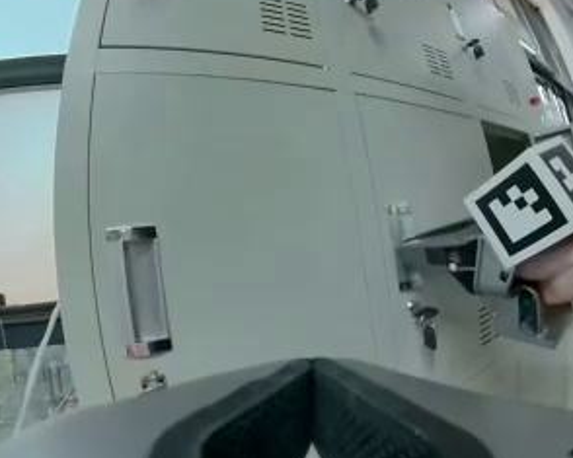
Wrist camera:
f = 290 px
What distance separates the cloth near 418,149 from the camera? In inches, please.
not visible
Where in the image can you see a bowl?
not in view
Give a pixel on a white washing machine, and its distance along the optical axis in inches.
not found
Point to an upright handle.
141,289
